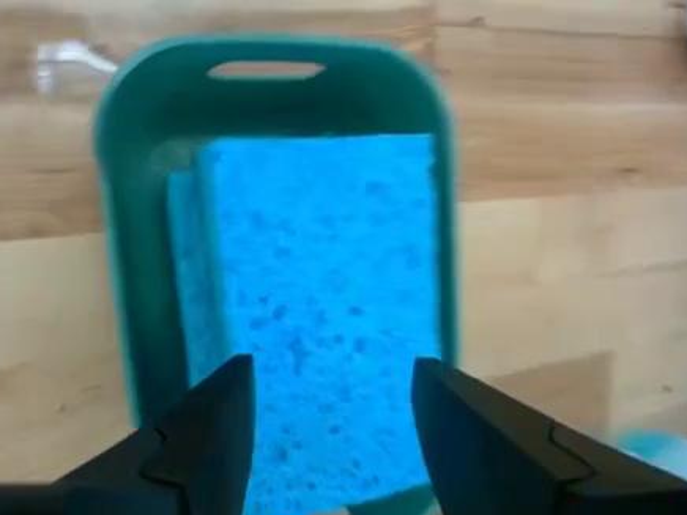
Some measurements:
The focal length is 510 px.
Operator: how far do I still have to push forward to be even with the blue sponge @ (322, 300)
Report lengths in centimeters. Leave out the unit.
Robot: 3.0
